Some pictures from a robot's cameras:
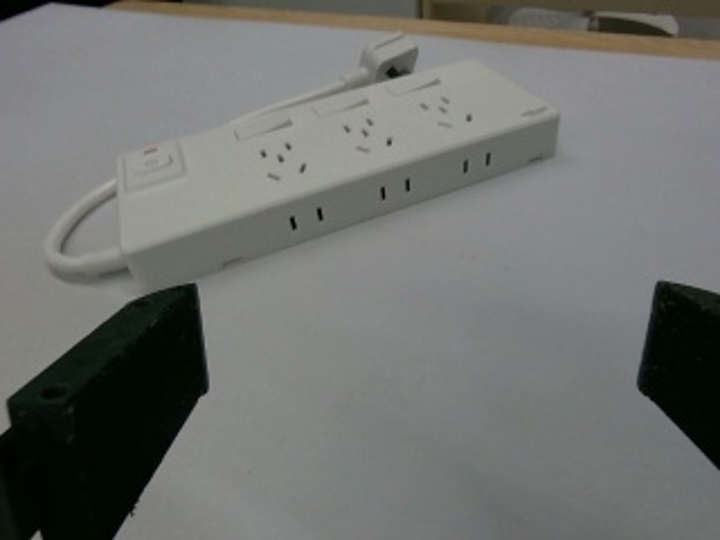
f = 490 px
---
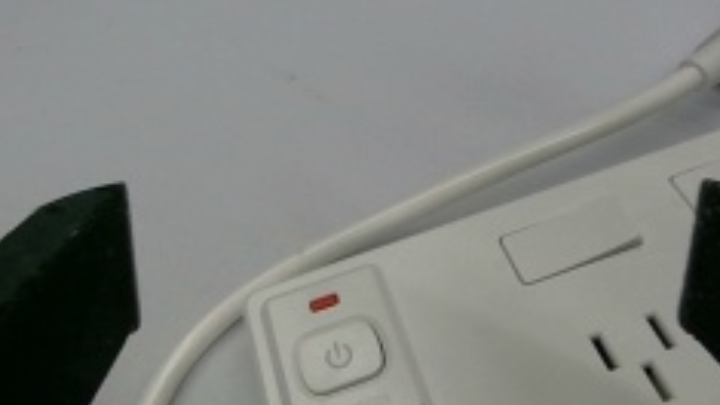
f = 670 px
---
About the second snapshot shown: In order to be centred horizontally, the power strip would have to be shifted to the left.
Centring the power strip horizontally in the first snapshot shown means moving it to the right.
